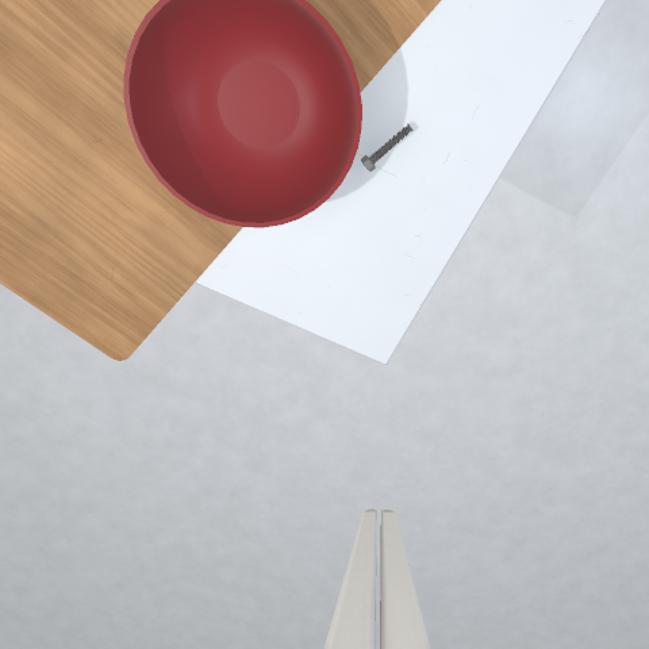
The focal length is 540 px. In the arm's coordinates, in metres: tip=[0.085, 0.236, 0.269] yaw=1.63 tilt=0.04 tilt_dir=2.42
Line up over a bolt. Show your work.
Bolt: pixel (384, 149)
Where the gripper would land: (371, 171)
Offset right in the image ≈ 0.009 m
Offset up in the image ≈ 0.015 m
Image right, in the arm's axes = (cos(yaw), sin(yaw)) = (cos(1.63), sin(1.63)) = (-0.059, 0.998)
Image up, in the arm's axes = (-sin(yaw), cos(yaw)) = (-0.998, -0.059)
Move = offset right · image right + offset up · image up = 0.009 · (-0.059, 0.998) + 0.015 · (-0.998, -0.059) = (-0.016, 0.008) m
Goal = tip + move = (0.085, 0.236) + (-0.016, 0.008) = (0.069, 0.244) m
Length of the move = √((-0.016)² + 0.008²) = 0.018 m
Lined up already (within 0.02 m)? 0.018 < 0.02, so yes
